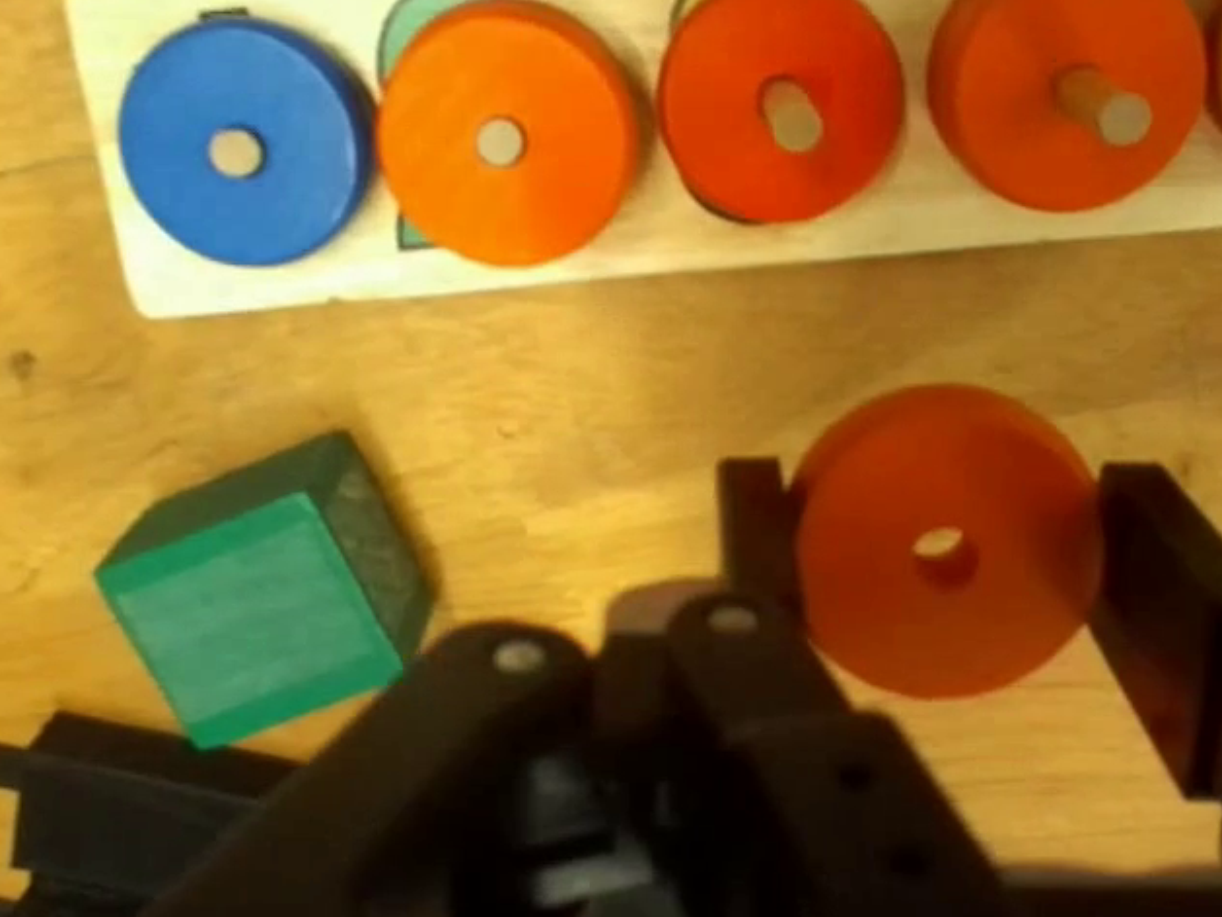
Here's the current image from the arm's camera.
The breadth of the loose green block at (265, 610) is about 0.048 m.
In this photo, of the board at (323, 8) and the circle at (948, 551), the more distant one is the board.
